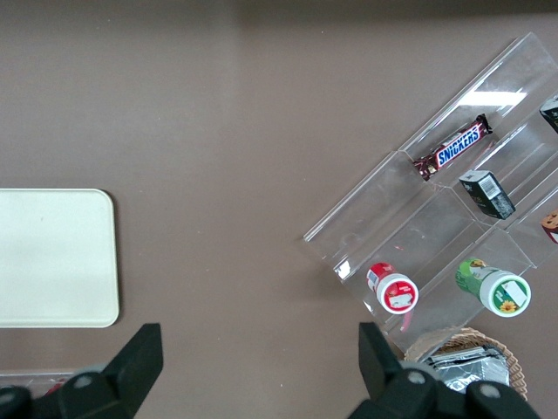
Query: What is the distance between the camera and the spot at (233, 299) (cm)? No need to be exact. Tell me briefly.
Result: From where the picture was taken, the spot at (233, 299) is about 64 cm away.
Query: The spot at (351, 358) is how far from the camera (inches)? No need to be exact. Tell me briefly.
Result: In camera coordinates, the spot at (351, 358) has a depth of 26 in.
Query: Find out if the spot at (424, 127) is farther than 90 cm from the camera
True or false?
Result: false
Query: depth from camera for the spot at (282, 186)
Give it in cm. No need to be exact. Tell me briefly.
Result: In camera coordinates, the spot at (282, 186) has a depth of 62 cm.
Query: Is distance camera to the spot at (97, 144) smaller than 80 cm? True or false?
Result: true
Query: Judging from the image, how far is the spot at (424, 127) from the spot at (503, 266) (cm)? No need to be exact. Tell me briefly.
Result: Between the spot at (424, 127) and the spot at (503, 266), the distance is 28 cm.
